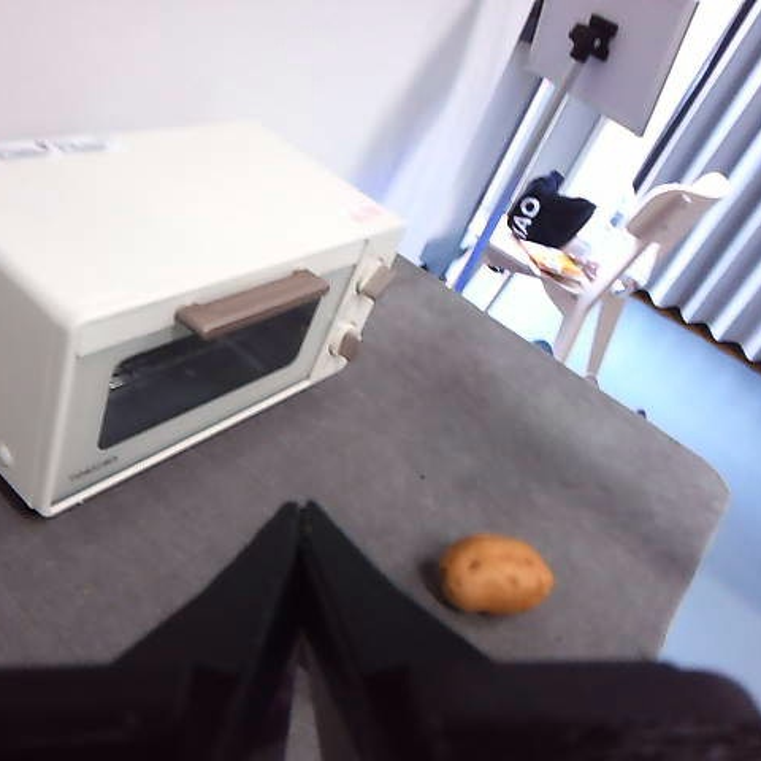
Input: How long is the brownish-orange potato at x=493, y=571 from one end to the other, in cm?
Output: 9.0 cm
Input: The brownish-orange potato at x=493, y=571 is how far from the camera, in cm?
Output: 56.7 cm
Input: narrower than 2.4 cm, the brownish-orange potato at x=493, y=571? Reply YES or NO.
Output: NO
